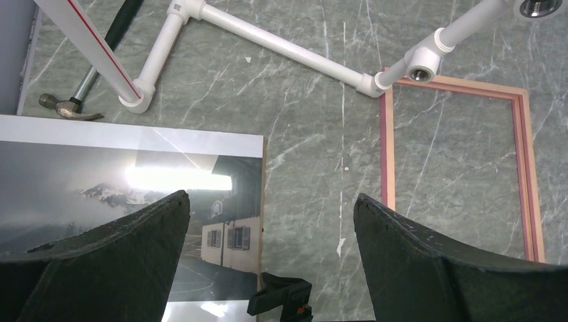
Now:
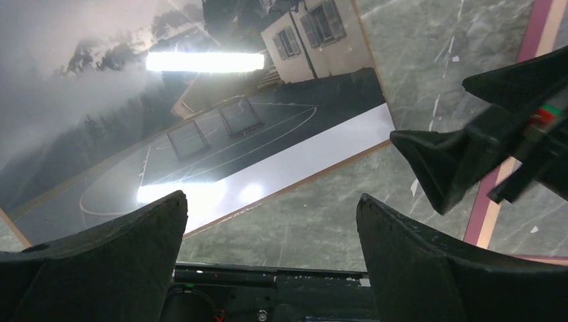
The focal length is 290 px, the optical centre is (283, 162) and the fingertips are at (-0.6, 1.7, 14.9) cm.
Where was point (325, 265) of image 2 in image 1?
out of view
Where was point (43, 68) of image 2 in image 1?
[71, 185]
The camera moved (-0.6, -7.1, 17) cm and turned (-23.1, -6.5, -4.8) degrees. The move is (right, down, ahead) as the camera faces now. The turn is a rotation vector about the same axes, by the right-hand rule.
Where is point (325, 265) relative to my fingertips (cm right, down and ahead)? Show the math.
Same point in image 1: out of view, so can't triangulate
Depth by eye ≈ 34.6 cm
Right of the camera = (x − centre x) × depth ÷ focal length = (325 − 283) × 34.6 ÷ 290 = 5.0 cm
Down from the camera = (y − centre y) × depth ÷ focal length = (265 − 162) × 34.6 ÷ 290 = 12.3 cm
From the fingertips = (right, down, depth) − fingertips = (5.0, 12.3, 34.6) − (-0.6, 1.7, 14.9) = (5.6, 10.6, 19.7) cm
Is that point where the fingertips would close? no
